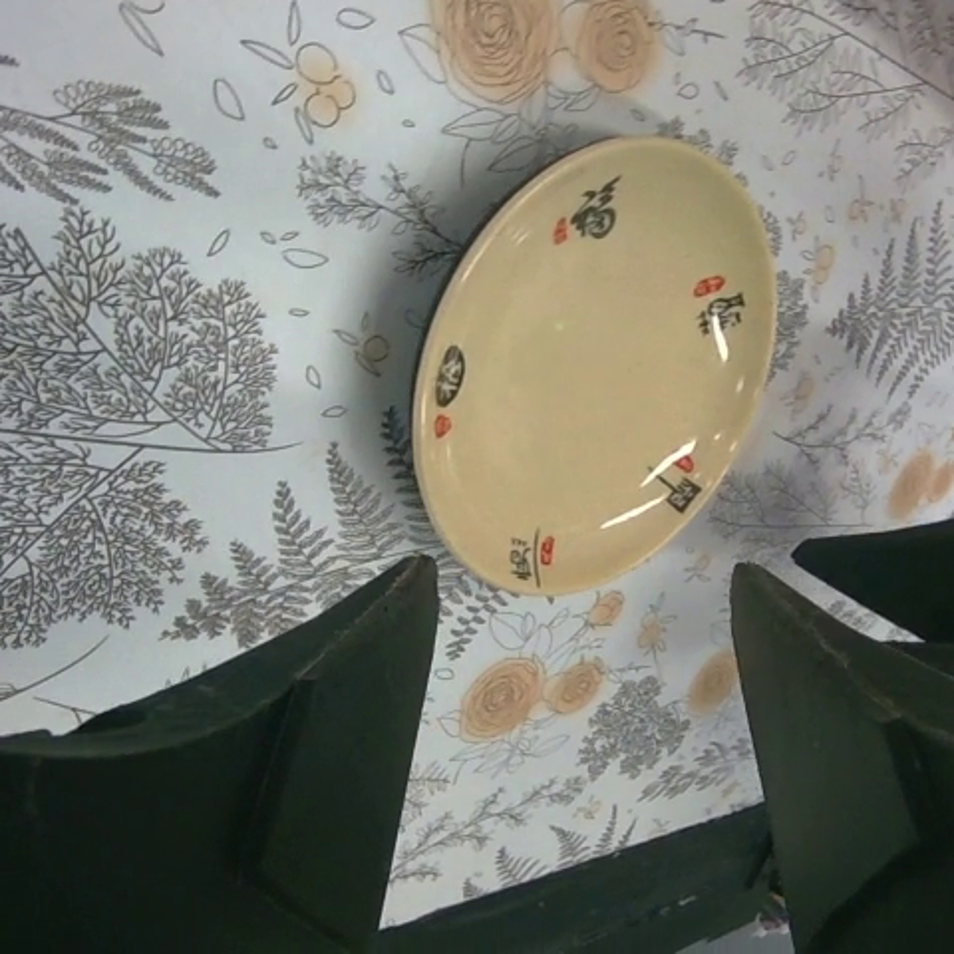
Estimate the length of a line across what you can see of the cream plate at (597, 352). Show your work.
True span ~ 14.6 cm
Opposite edges: (487, 580), (700, 154)
Apparent span = sqrt((700 - 487)**2 + (580 - 154)**2) = 476 px
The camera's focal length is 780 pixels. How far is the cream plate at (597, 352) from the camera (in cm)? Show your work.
Distance from the camera = focal length * true span / apparent span = 780 * 14.6 / 476 = 23.9 cm
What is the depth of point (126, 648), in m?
0.210
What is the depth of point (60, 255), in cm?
16.6
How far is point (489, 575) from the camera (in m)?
0.245
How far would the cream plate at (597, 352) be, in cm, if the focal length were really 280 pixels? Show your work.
Distance from the camera = focal length * true span / apparent span = 280 * 14.6 / 476 = 8.6 cm
